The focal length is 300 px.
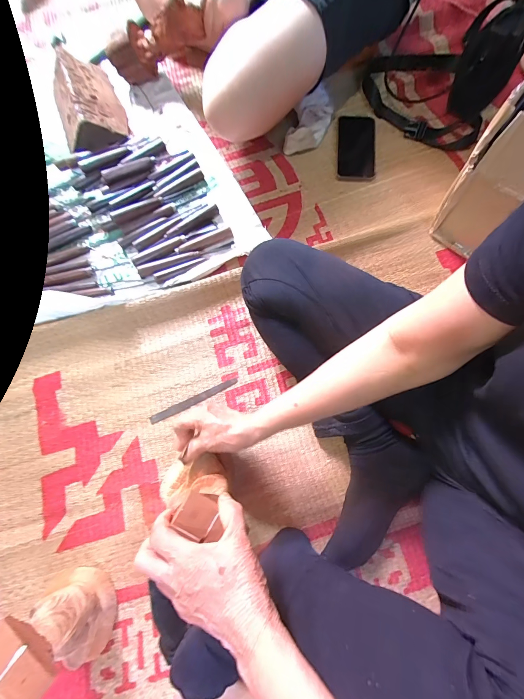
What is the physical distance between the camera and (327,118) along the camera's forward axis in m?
0.610

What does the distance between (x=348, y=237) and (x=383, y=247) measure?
0.235ft

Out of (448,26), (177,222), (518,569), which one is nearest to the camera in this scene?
(518,569)

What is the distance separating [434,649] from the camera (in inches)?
6.86

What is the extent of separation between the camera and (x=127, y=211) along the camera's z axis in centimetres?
56.2

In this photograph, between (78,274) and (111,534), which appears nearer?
(111,534)

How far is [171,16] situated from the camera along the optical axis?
53.1 cm

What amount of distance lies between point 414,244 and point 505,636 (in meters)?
0.560

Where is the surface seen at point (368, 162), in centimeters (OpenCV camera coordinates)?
(31.6, -55.2, 87.4)

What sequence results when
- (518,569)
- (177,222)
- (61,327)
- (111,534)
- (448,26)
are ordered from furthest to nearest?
(448,26) > (177,222) > (61,327) > (111,534) > (518,569)

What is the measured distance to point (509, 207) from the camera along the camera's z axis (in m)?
0.440

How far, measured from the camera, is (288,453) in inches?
19.16

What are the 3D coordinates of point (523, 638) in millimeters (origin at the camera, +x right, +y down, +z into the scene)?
(140, 155, 158)

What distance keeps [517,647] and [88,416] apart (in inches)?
21.93

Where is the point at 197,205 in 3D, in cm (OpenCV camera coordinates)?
(-12.9, -28.7, 58.9)

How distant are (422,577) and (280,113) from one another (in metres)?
0.819

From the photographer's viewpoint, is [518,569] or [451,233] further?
[451,233]

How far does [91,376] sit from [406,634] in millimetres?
531

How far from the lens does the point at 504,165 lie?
1.302 feet

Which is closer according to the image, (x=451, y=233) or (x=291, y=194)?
(x=451, y=233)

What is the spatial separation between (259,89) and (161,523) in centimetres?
64.4

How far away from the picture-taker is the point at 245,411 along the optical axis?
50.5cm

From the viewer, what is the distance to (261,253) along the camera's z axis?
0.436 meters
